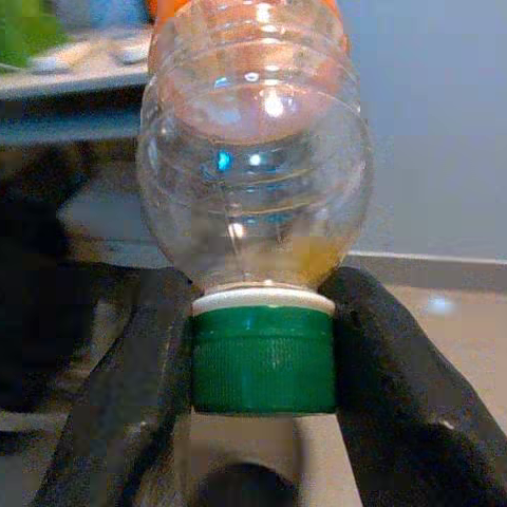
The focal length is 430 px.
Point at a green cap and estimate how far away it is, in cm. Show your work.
Location: (261, 358)
Edges: (193, 360), (333, 360)
Apparent size = 333 − 193 = 140 px
Real size ≈ 2.5 cm
Depth = focal length × real size ÷ apparent size = 430 × 2.5 ÷ 140 = 7.7 cm
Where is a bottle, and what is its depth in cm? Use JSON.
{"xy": [257, 168], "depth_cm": 8.8}
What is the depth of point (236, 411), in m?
0.072
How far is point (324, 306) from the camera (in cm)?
7.9
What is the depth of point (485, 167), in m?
0.844
